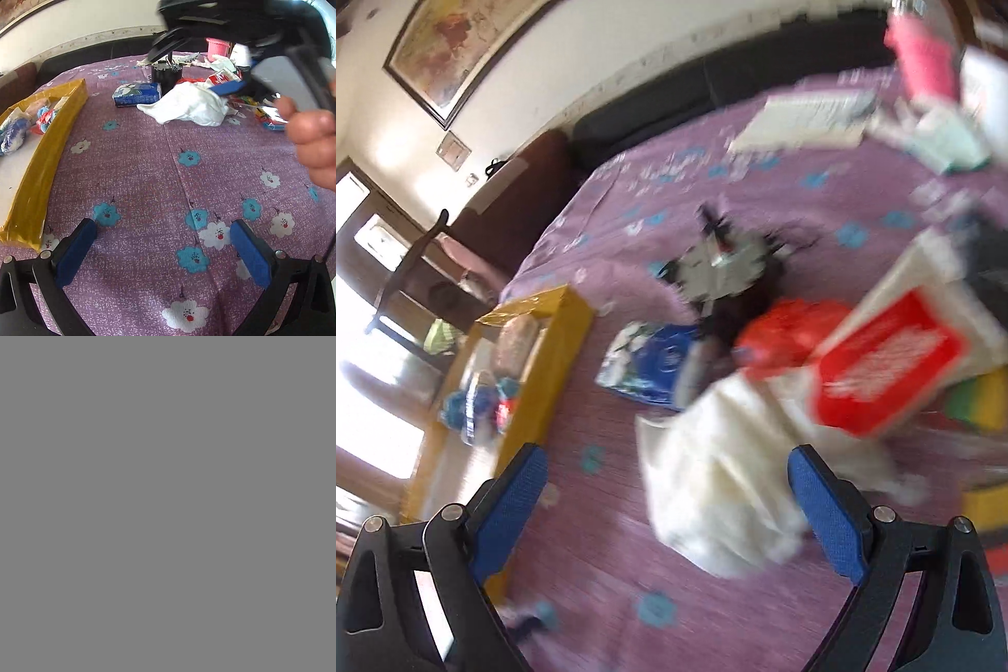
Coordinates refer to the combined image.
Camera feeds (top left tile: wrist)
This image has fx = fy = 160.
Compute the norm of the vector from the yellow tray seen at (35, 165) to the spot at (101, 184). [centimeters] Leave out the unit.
6.4
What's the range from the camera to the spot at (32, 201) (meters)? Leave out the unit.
0.089
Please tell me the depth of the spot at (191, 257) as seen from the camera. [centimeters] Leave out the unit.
9.4
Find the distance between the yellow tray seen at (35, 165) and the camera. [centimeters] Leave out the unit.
9.8
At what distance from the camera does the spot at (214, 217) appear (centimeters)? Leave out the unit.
11.5
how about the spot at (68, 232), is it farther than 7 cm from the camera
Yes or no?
Yes.
